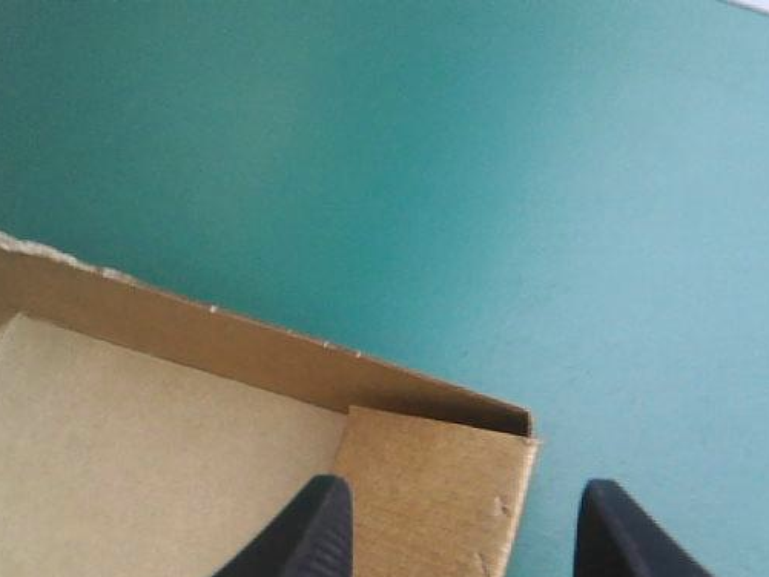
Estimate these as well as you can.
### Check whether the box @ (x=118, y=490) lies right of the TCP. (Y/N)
N.

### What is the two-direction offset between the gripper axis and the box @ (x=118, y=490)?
16.1 centimeters to the left, then 12.4 centimeters down.

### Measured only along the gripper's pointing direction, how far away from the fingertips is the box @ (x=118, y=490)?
20.8 centimeters.

